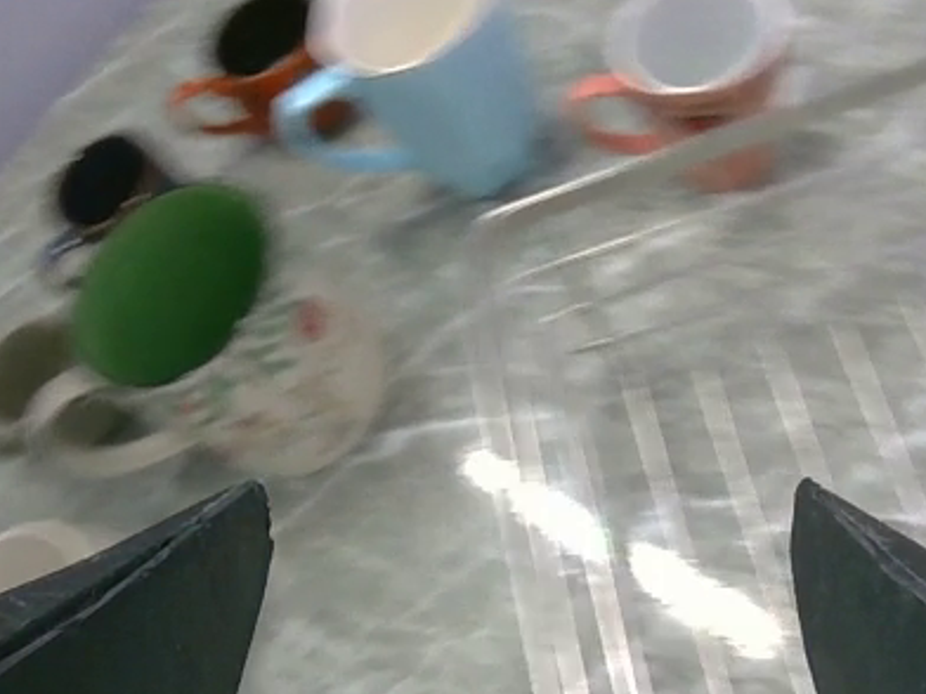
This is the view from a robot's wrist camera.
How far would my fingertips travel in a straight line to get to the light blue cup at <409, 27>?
13.8 in

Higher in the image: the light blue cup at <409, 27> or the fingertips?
the light blue cup at <409, 27>

